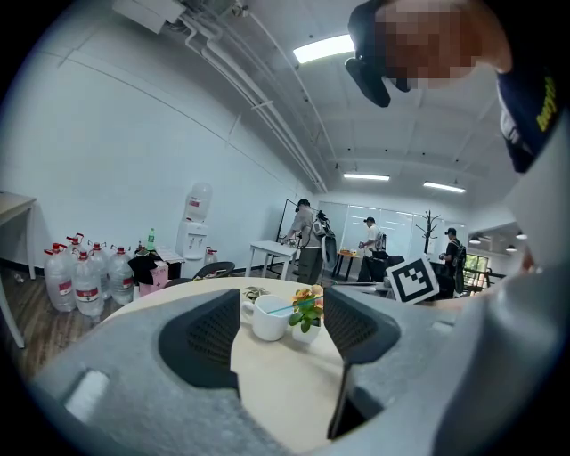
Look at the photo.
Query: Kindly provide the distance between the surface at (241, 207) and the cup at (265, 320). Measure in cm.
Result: About 222.9 centimetres
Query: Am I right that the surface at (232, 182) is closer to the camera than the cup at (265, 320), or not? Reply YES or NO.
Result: NO
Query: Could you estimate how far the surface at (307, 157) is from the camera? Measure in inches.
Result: About 112.7 inches
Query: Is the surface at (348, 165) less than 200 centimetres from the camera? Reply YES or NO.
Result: NO
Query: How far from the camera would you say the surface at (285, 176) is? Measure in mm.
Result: About 3303 millimetres
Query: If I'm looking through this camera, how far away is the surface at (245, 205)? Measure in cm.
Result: About 237.5 centimetres
